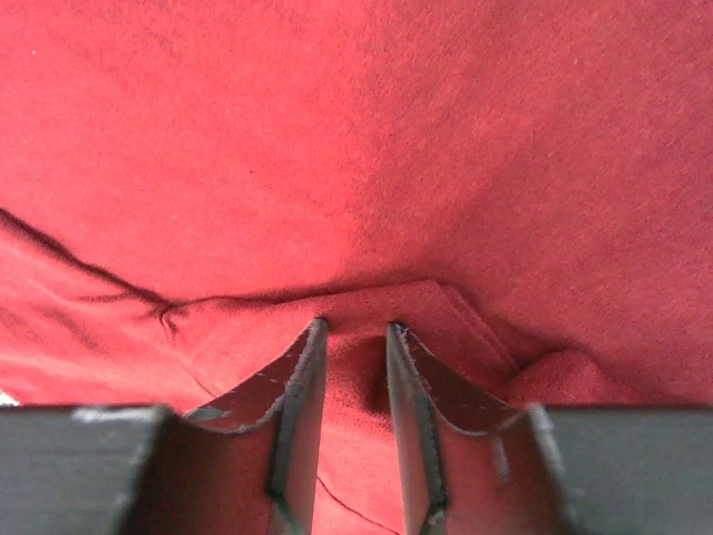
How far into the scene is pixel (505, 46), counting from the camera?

about 102 mm

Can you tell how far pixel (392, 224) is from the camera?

about 134 mm

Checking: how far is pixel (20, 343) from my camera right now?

about 205 mm

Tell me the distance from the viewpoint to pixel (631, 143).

about 106 mm

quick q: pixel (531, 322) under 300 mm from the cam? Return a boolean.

true

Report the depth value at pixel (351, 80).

about 115 mm

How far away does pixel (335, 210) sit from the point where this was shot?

about 136 mm

